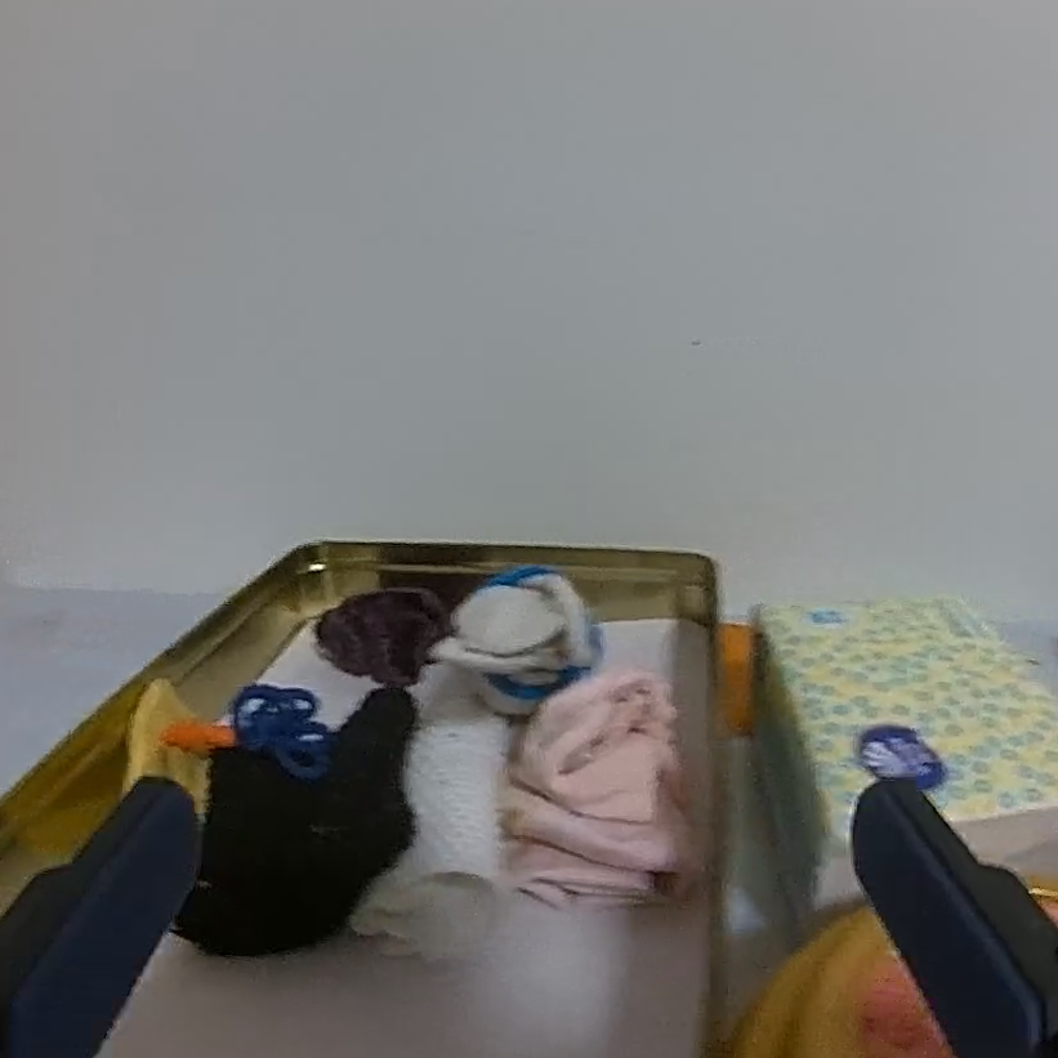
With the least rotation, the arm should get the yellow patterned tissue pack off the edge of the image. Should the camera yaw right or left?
Left
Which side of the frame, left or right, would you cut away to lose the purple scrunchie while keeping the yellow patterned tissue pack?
Left
